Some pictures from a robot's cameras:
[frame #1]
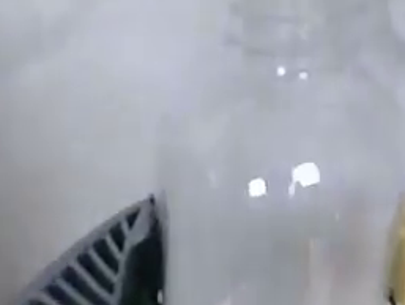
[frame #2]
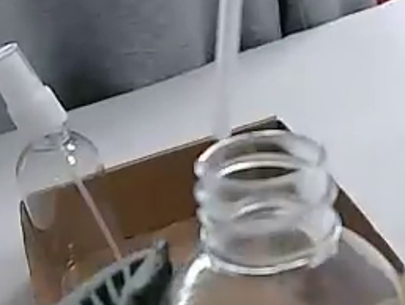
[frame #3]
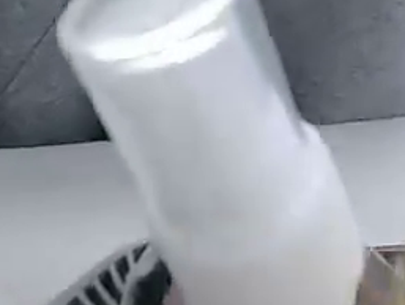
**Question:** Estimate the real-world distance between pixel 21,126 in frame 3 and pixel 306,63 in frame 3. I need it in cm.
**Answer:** It's about 18.8 cm.

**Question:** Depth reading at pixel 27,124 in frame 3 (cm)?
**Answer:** Close to 46.6 cm.

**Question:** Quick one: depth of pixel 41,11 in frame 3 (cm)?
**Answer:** Somewhere near 41.6 cm.

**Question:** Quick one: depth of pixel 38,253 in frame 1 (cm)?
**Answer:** It's roughly 15.4 cm from the lens.

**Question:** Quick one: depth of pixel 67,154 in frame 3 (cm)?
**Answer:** Estimated at 45.6 cm.

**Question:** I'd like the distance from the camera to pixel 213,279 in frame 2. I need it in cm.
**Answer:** About 10.6 cm from the camera.

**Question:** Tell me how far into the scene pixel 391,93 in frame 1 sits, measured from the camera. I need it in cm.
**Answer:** Depth: 14.0 cm.

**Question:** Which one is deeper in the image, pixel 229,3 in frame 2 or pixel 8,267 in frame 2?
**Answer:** The more distant is pixel 229,3 in frame 2.

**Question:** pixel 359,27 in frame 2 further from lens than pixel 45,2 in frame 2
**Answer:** Yes

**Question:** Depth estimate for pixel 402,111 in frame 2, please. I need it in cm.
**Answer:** Close to 48.5 cm.

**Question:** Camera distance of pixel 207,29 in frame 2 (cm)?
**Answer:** About 57.5 cm from the camera.

